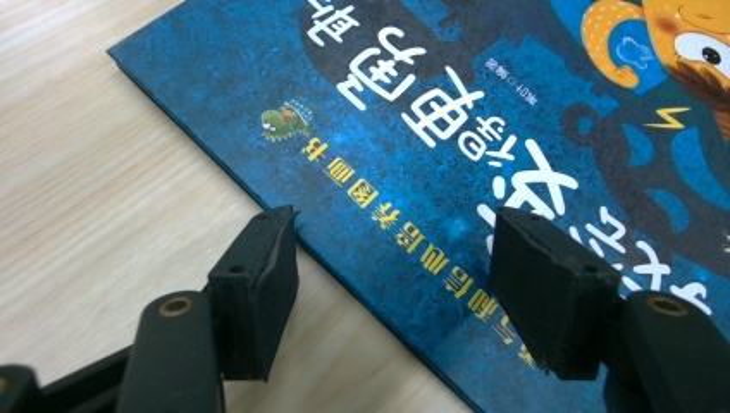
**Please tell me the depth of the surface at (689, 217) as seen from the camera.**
Approximately 12 cm.

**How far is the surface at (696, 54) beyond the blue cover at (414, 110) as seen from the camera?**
4 cm behind.

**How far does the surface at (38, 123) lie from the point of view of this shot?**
Its depth is about 13 cm.

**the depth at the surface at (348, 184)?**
It's 11 cm away.

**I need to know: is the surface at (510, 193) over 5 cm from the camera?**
Yes.

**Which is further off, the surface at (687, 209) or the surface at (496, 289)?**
The surface at (687, 209), by depth.

